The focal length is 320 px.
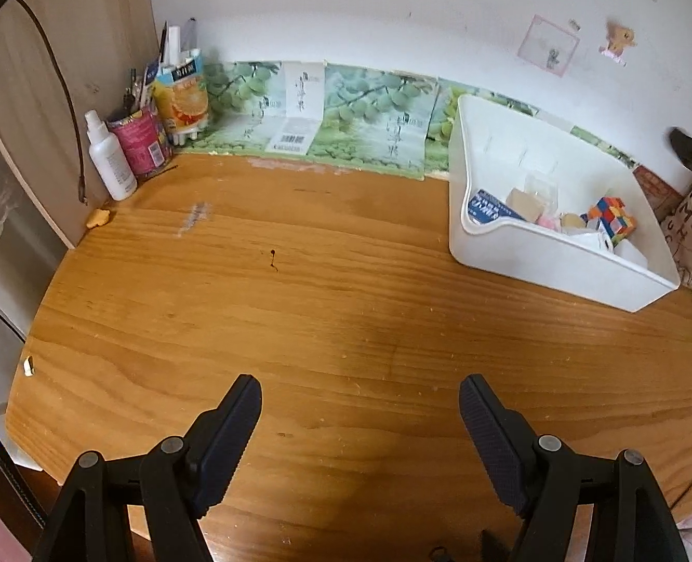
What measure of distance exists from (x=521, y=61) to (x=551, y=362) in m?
0.371

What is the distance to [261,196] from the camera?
351 millimetres

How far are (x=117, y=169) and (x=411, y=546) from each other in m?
0.504

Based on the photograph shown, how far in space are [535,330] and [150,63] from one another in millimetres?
602

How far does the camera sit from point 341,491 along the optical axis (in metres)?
0.200

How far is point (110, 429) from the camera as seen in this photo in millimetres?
203

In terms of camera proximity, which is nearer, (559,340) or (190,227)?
(559,340)

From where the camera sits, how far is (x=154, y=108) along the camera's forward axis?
315mm

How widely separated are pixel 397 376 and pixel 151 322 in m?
0.231

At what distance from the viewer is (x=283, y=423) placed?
226 millimetres

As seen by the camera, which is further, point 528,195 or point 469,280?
point 528,195

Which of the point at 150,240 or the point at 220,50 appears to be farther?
the point at 220,50

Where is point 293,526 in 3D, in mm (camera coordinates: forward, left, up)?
(182, 41, -180)

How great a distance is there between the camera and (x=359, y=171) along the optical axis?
38.2cm

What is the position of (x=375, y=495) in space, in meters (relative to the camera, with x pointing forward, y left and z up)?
(0.199, -0.021, -0.159)

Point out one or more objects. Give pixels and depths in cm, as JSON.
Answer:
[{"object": "colourful cube puzzle", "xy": [614, 216], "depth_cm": 31.4}]

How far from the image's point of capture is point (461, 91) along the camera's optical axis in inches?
14.18

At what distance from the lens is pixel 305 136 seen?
0.418m
